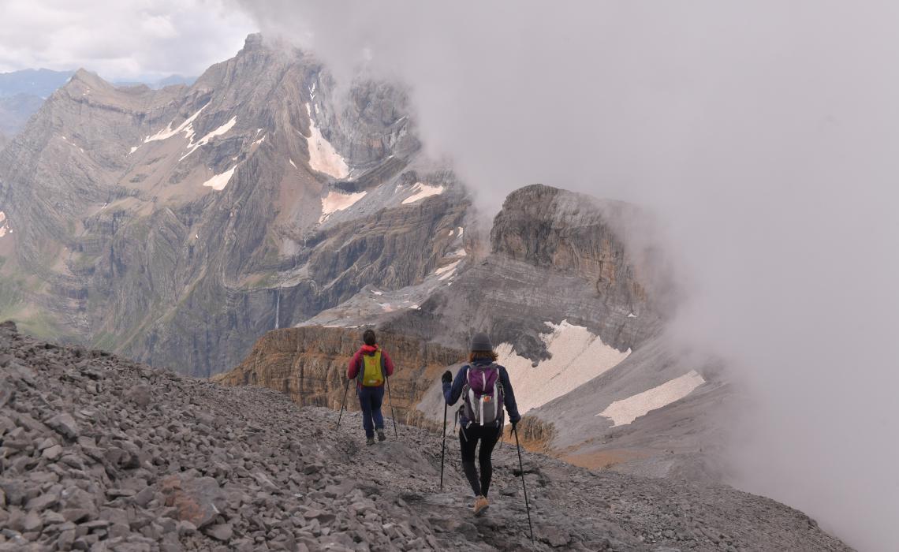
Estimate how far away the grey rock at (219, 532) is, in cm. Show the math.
Edge pixels: (205, 529), (233, 534)
True span: about 31.3 cm
Span in pixels = sqrt((233 - 205)^2 + (534 - 529)^2) = 28 px
Focal length: about 740 px
Depth = focal length * true span / span in pixels = 740 * 31.3 / 28 = 827.2 cm
